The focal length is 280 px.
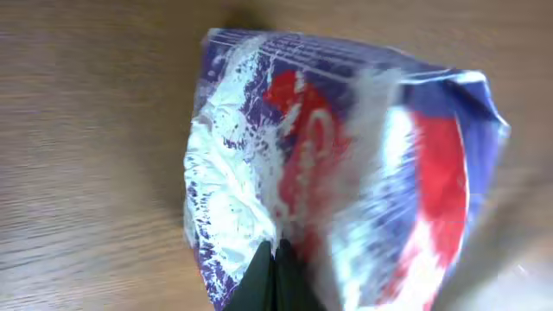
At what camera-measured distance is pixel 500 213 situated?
25.8 cm

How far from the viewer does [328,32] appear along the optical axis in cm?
16.6

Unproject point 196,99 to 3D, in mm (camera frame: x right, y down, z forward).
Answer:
(-46, -32, 157)

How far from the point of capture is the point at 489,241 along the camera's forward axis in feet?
0.88

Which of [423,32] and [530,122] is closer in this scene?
[423,32]

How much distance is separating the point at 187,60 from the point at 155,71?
0.02 m

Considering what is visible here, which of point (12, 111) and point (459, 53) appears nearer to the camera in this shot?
point (12, 111)

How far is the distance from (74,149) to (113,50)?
0.197 ft

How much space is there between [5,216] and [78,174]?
1.86 inches

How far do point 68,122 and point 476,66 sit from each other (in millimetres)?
263

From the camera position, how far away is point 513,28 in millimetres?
194

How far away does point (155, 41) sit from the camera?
0.481 ft

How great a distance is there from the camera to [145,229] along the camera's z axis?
0.600 ft

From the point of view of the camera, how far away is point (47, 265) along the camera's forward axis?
0.18 m

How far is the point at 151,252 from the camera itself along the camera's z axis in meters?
0.19

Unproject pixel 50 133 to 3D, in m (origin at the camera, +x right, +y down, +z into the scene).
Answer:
(-0.124, -0.012, 0.151)

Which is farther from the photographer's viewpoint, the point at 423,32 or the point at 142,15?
the point at 423,32
